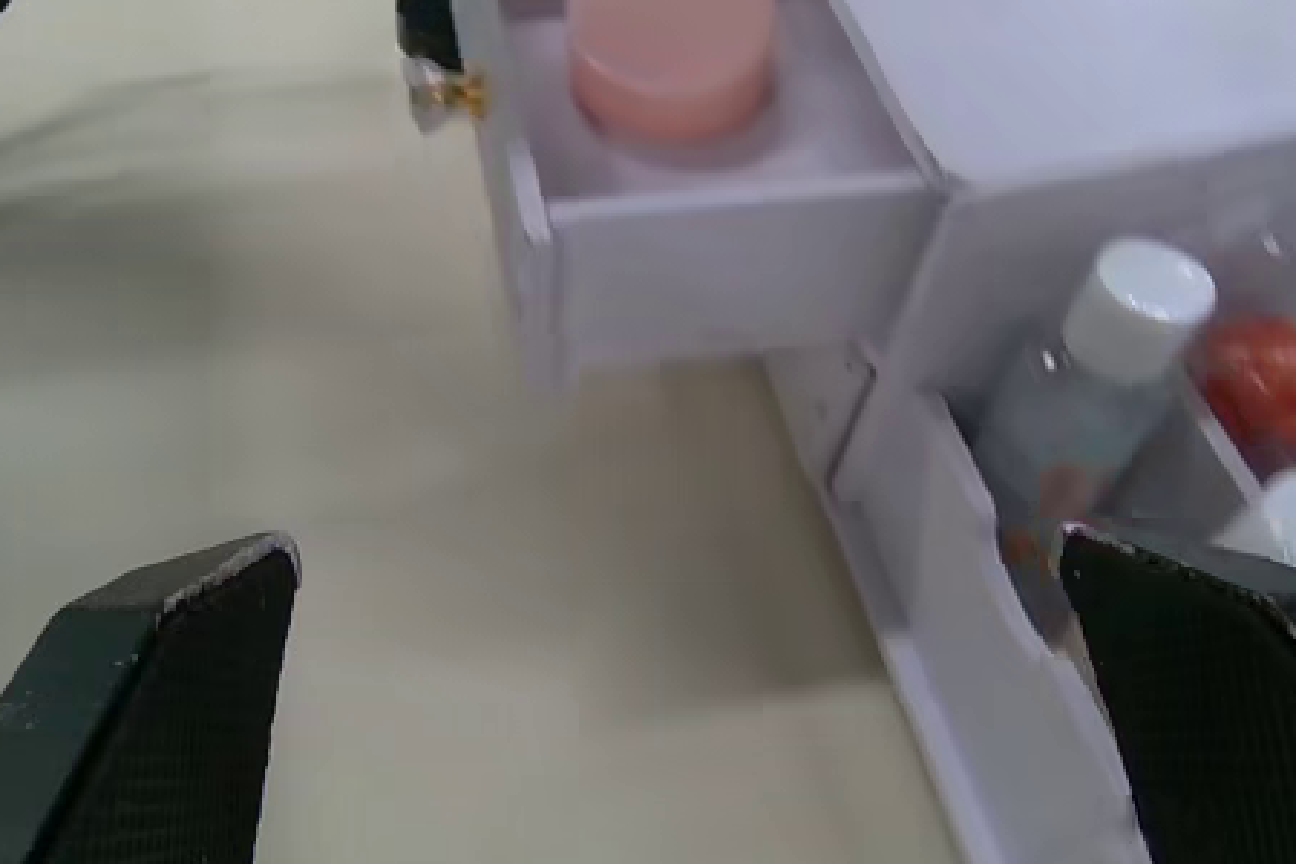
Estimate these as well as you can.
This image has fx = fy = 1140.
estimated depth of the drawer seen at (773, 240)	23.1 centimetres
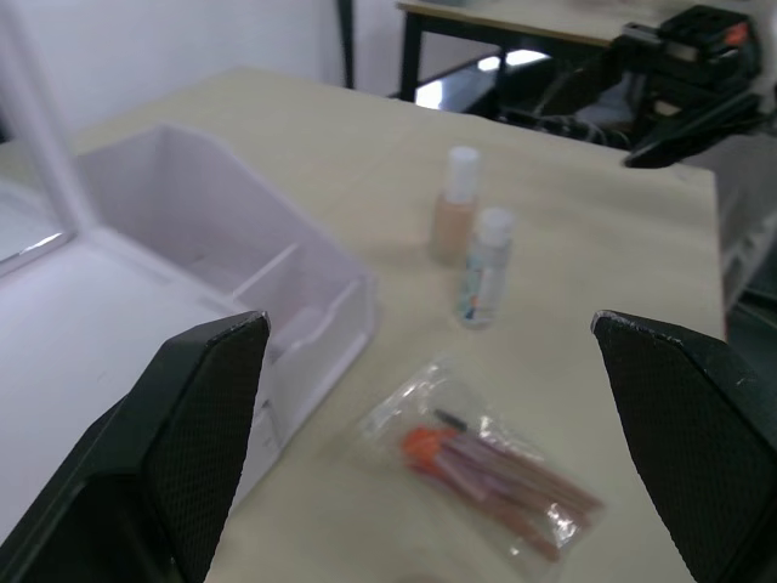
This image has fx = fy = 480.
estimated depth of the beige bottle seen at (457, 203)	42.0 centimetres
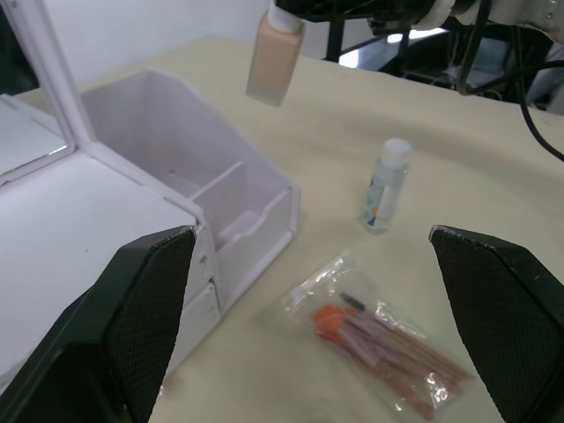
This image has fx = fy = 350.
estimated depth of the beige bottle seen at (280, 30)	23.8 centimetres
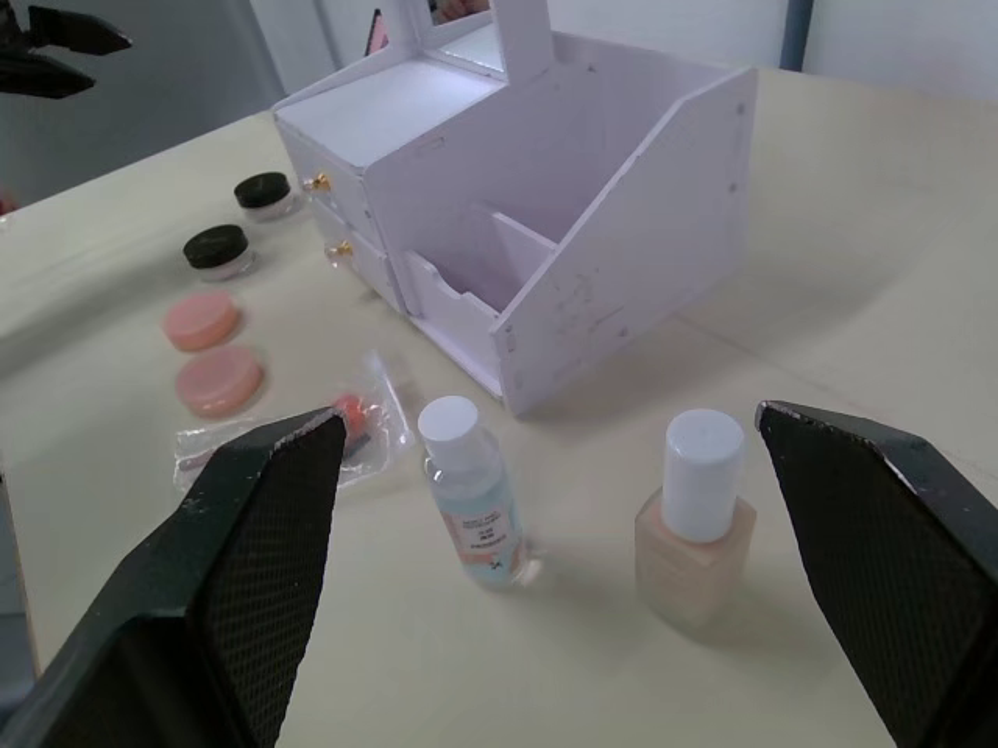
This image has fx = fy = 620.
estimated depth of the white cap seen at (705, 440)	18.6 centimetres
